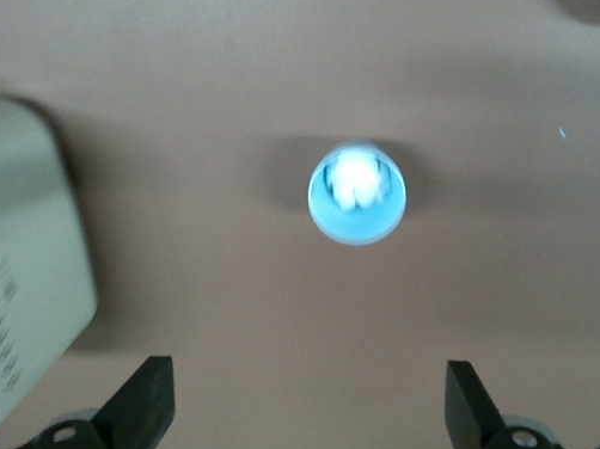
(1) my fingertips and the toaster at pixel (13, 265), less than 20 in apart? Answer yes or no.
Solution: Yes.
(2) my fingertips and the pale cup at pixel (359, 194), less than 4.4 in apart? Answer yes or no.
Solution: No.
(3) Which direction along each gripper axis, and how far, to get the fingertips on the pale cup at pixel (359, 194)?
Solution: Right by 1.1 in, up by 2.2 in, forward by 10.0 in.
